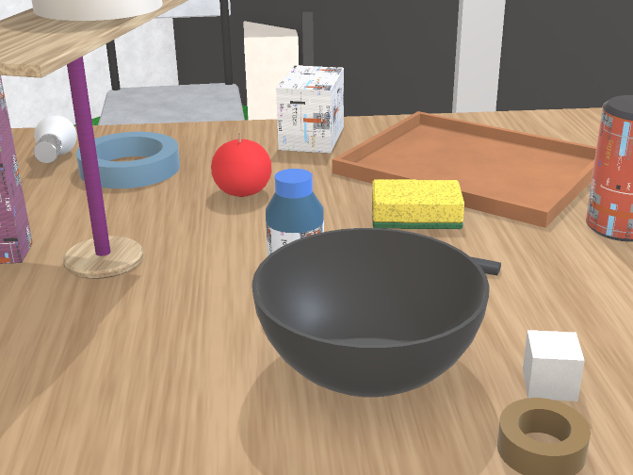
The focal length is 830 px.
Tell which is farther away: the sponge at (417, 204) or the block at (553, 365).
sponge
how far between the spot at pixel (518, 143) and the block at (553, 365)
Report lengths in metres. No need to be exact. Leave out the unit.
0.48
From this vantage point, how far off is the spot at pixel (102, 336) (metres)? No need to be exact. Leave out the unit.
0.64
Work out how far the spot at pixel (444, 421) is from the camera's viewpoint. Report lengths in metres. No need to be exact. Leave out the unit.
0.54
Kindly provide the distance between the sponge at (417, 204) and the spot at pixel (401, 238). Report lengths in metres. No need to be exact. Leave out the unit.
0.15
Give the 3D distance separating the spot at pixel (102, 336) and the spot at pixel (107, 12). Report lengths in metres. No need to be exact. Leave out the unit.
0.25
Identify whichever of the spot at pixel (160, 151) and the spot at pixel (107, 12) lies farther from the camera.
spot at pixel (160, 151)
Give me the depth of the spot at pixel (401, 238). Report lengths in metres. No need to be exact. Leave out the unit.
0.63
